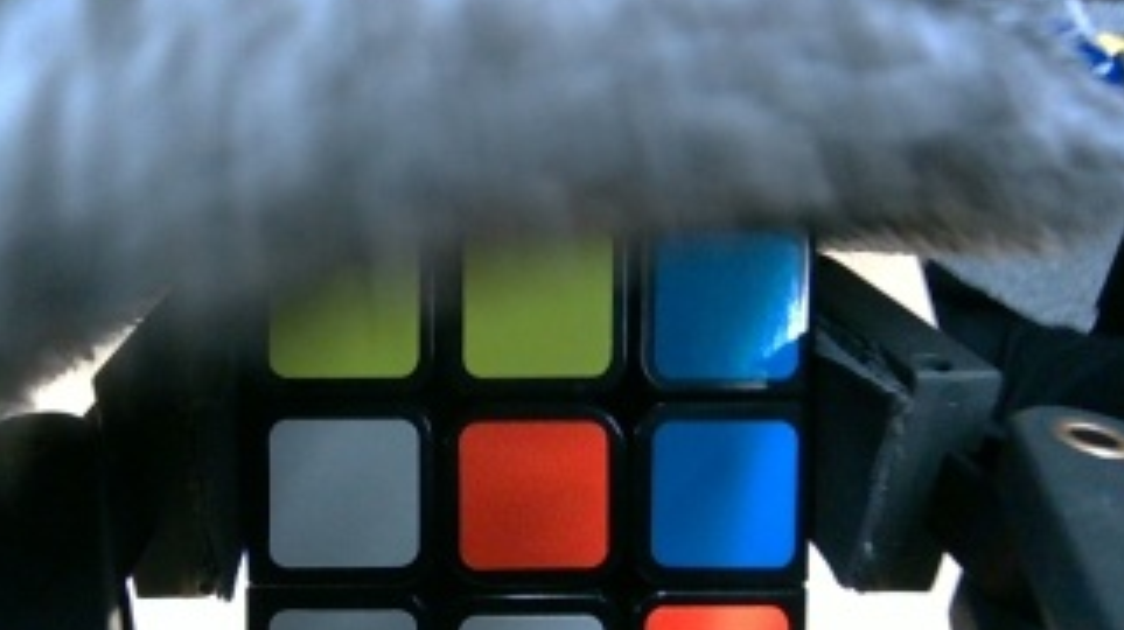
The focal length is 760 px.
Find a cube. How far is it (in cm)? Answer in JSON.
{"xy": [530, 498], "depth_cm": 7.7}
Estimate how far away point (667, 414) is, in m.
0.08
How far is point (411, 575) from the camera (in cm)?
7.7
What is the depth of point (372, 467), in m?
0.08
